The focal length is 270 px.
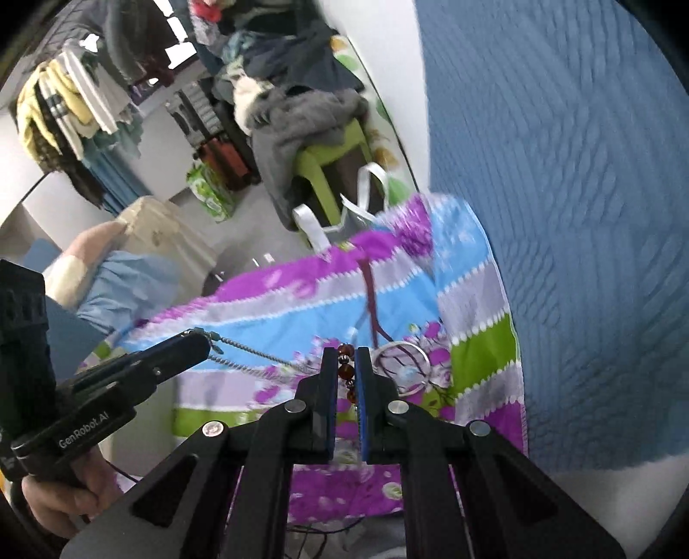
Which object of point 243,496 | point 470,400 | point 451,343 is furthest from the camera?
point 451,343

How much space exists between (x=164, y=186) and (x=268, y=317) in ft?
8.351

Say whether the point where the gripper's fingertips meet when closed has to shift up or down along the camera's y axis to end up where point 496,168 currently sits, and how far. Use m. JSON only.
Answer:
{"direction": "up", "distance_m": 0.123}

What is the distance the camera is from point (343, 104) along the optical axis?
538 mm

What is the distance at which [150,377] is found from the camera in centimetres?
11.7

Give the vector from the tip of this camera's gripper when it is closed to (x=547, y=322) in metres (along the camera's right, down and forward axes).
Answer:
(0.132, -0.013, 0.003)

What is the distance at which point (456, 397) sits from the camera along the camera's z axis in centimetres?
20.8

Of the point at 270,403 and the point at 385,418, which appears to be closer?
the point at 385,418

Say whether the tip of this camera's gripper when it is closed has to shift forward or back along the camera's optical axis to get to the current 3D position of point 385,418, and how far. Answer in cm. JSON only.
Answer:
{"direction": "back", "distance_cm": 5.6}

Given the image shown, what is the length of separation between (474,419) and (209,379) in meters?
0.323

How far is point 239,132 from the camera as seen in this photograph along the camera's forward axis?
4.066 ft

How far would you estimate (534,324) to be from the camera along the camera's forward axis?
5.84 inches

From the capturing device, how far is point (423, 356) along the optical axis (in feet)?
0.884

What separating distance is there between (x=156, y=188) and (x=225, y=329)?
255.3cm

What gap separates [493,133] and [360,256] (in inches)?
9.47

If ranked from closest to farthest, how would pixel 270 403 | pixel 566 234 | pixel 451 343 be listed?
pixel 566 234
pixel 451 343
pixel 270 403

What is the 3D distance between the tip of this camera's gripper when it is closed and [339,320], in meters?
0.196

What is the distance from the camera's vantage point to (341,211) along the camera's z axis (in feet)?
2.460

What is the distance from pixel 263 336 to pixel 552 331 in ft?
1.062

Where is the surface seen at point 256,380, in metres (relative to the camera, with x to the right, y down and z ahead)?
(-0.108, 0.118, 0.307)

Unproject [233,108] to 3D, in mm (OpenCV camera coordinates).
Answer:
(-605, -990, 1134)

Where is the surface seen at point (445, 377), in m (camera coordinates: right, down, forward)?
(0.105, 0.093, 0.244)

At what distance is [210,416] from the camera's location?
287 mm

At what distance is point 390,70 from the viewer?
17.79 inches

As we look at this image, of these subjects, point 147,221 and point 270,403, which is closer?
point 270,403

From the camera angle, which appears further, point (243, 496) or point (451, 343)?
point (451, 343)
